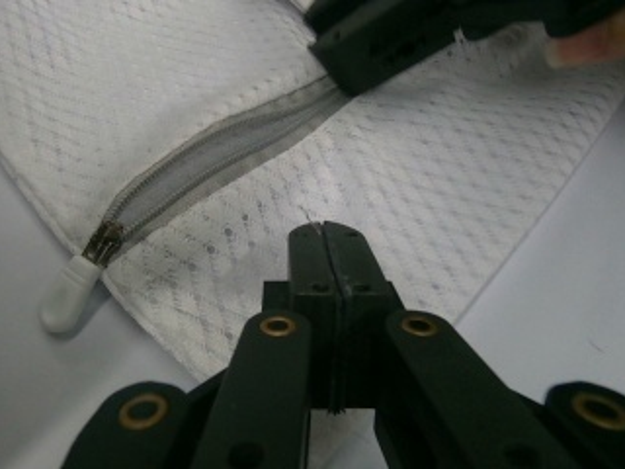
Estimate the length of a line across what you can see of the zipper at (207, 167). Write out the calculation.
Physical span ≈ 10.5 cm
Edges: (41, 304), (308, 84)
Span in pixels = √((308 − 41)² + (304 − 84)²) = 346 px
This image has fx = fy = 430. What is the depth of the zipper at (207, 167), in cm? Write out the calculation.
Distance = focal length × physical span / span in pixels = 430 × 10.5 / 346 = 13.0 cm
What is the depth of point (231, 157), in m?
0.132
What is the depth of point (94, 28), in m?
0.166
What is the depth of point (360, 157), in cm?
13.7
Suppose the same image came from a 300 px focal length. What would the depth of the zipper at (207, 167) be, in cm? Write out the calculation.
Distance = focal length × physical span / span in pixels = 300 × 10.5 / 346 = 9.1 cm
